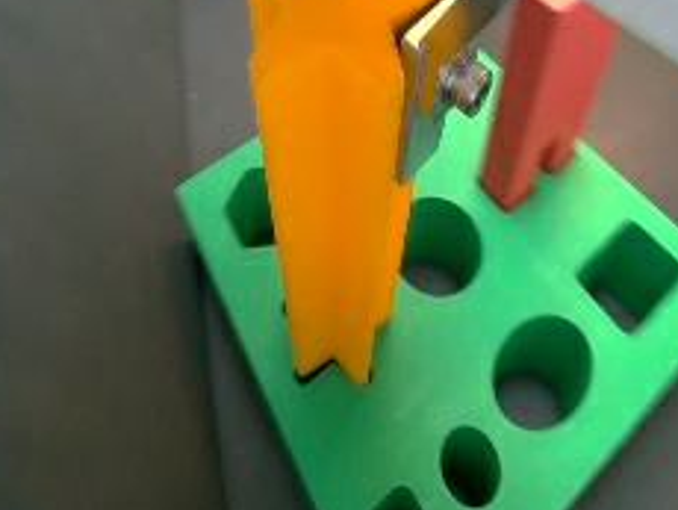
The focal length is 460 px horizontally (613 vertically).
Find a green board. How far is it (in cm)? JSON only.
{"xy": [455, 387], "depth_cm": 22.4}
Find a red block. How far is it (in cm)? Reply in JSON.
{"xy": [561, 45], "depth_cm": 21.3}
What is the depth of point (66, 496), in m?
0.19
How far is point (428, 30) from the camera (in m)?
0.11
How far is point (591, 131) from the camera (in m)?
0.37
